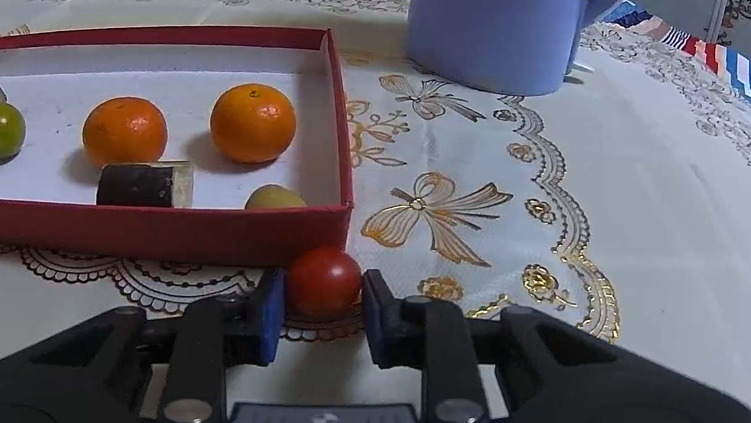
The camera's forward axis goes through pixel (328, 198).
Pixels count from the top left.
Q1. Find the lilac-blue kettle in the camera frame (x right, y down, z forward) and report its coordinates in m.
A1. (0.132, -0.117, 0.316)

